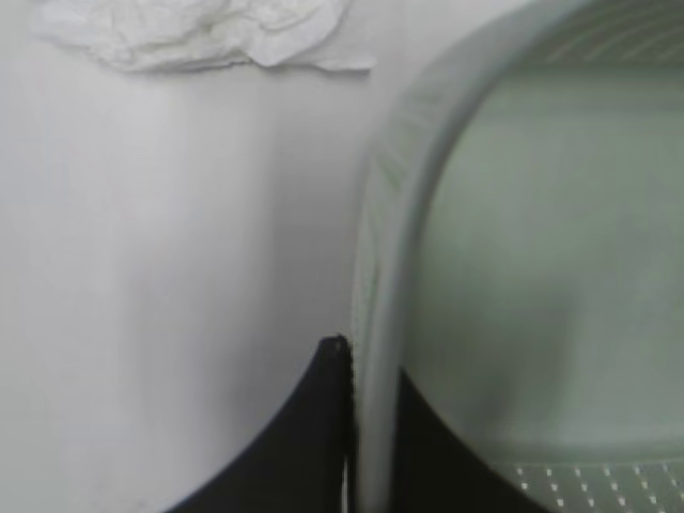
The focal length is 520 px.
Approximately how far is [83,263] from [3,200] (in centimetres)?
3.1

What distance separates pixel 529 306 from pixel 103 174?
0.485ft

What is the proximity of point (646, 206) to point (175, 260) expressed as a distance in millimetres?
158

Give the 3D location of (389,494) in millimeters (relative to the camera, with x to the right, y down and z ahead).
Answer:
(5, 31, 65)

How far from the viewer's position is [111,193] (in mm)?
175

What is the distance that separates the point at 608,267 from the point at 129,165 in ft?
0.531

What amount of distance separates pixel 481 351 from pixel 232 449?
0.105 m

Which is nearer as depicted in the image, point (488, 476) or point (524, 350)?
point (488, 476)

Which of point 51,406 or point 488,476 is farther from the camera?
point 51,406

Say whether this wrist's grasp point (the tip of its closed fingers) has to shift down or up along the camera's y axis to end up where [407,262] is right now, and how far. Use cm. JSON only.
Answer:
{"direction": "up", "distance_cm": 2.6}

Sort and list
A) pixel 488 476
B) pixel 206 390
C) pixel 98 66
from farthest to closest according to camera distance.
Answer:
pixel 206 390, pixel 98 66, pixel 488 476

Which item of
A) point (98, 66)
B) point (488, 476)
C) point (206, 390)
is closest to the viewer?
point (488, 476)

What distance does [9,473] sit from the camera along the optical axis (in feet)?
0.642

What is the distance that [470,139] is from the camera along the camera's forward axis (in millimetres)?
162

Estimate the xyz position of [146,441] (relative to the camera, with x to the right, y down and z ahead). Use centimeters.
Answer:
(-7.5, 7.6, 20.1)

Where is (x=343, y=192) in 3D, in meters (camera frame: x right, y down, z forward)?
(-0.001, -0.017, 0.187)

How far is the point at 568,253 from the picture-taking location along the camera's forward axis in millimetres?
173

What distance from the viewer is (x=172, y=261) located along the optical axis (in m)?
0.184

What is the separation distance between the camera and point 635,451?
0.194 m

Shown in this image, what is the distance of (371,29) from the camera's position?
0.542 ft

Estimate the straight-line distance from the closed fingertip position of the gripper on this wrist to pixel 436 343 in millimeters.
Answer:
64

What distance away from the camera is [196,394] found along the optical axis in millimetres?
199

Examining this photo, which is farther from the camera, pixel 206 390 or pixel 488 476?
pixel 206 390

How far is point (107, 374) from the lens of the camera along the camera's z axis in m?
0.191

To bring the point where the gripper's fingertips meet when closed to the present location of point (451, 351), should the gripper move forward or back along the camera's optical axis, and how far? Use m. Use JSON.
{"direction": "forward", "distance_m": 0.059}

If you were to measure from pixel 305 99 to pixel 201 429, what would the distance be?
5.09 inches

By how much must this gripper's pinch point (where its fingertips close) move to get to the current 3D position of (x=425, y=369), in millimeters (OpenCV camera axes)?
(25, 11, 60)
